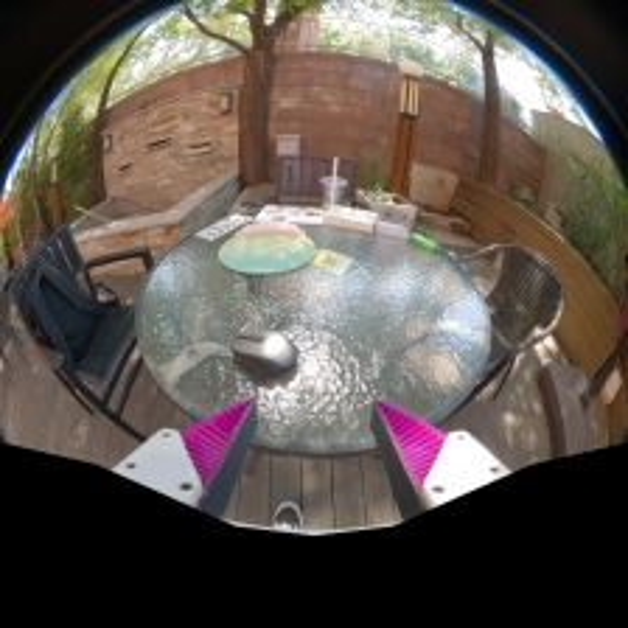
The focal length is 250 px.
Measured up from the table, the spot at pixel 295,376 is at 0.0 cm.
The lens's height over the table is 27.4 cm.
